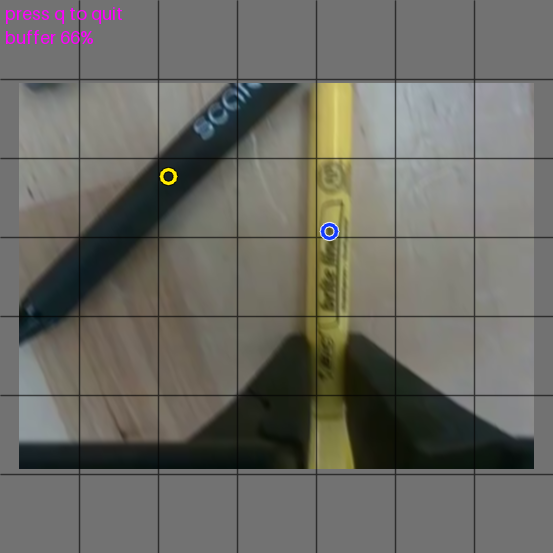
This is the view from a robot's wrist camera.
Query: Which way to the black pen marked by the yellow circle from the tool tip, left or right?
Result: left
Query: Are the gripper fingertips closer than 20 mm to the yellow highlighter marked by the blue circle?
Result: No
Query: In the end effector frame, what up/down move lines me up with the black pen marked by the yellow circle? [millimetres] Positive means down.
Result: -43
